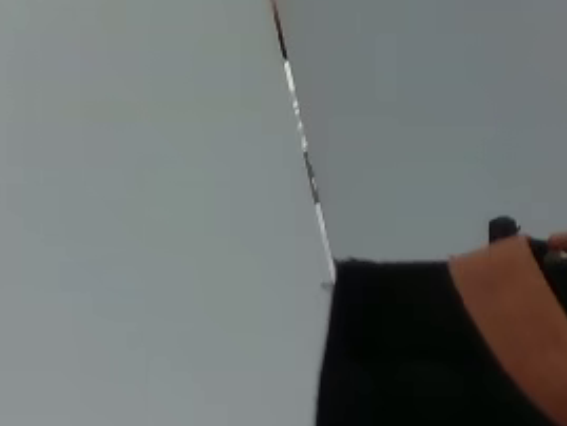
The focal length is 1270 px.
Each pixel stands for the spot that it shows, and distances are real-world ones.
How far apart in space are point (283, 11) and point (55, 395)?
0.351 m

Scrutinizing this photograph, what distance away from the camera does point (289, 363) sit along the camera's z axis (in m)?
1.049

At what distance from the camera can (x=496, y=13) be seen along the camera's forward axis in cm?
84.2

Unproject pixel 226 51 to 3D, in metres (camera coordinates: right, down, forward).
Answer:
(-0.045, -0.129, 1.016)

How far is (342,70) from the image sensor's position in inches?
38.70

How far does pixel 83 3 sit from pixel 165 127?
4.57 inches

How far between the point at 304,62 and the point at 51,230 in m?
0.245

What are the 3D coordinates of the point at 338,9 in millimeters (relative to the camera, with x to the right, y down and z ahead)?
(42, -155, 970)

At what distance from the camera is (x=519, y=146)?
2.807 feet

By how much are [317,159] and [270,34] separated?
109mm

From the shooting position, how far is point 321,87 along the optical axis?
3.313 ft

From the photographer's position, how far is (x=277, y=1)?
1029mm

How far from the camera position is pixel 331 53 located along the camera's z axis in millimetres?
987

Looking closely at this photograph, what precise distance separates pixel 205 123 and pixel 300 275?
0.493 ft

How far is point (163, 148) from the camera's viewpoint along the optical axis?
0.990m

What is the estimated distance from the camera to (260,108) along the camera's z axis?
3.388 ft

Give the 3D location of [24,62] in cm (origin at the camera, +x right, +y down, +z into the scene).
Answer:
(-19.2, -11.1, 93.1)

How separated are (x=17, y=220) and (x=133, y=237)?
94mm
